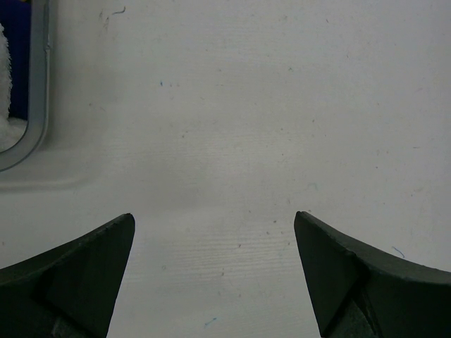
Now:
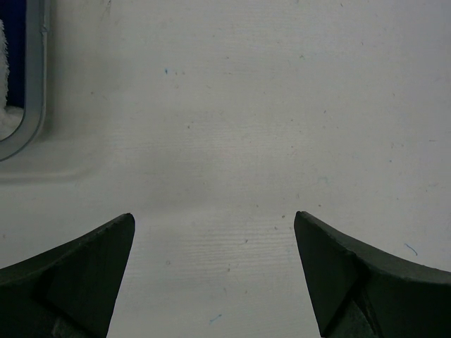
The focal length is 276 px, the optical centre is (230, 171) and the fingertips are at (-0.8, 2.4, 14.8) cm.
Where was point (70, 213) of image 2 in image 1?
[68, 220]
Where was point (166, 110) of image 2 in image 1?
[161, 120]
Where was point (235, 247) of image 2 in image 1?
[229, 251]
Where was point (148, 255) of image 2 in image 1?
[144, 260]
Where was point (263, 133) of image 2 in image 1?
[255, 141]
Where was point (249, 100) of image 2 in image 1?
[240, 110]
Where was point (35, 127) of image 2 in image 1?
[38, 138]
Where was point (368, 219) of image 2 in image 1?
[356, 223]
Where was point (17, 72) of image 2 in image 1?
[20, 86]
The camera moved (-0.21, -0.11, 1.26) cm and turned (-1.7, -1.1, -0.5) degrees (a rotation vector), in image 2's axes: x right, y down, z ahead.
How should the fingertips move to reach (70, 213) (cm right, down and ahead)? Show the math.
Match in image 1: (68, 220)
Lens distortion: small
With the camera's turn undone = (68, 220) rotated by (1.7, 1.1, 0.5) degrees = (75, 210)
Disparity in x = 75 − 70 = 5 px, too small to triangulate
Depth ≈ 26.6 cm
Right of the camera ≈ -15.6 cm
Down from the camera ≈ 4.1 cm
Offset = (right, down, depth) − fingertips = (-15.6, 4.1, 26.6) − (-0.8, 2.4, 14.8) = (-14.8, 1.7, 11.8) cm
Between the fingers? no
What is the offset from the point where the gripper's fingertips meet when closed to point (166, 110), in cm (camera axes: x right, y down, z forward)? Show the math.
Match in image 1: (161, 120)
Lens distortion: small
With the camera's turn undone = (161, 120) rotated by (1.7, 1.1, 0.5) degrees = (167, 111)
Disparity in x = 167 − 166 = 1 px, too small to triangulate
Depth ≈ 28.8 cm
Right of the camera = (x − centre x) × depth ÷ focal length = (166 − 230) × 28.8 ÷ 276 = -6.7 cm
Down from the camera = (y − centre y) × depth ÷ focal length = (110 − 171) × 28.8 ÷ 276 = -6.4 cm
Offset = (right, down, depth) − fingertips = (-6.7, -6.4, 28.8) − (-0.8, 2.4, 14.8) = (-5.9, -8.8, 14.0) cm
Between the fingers? no
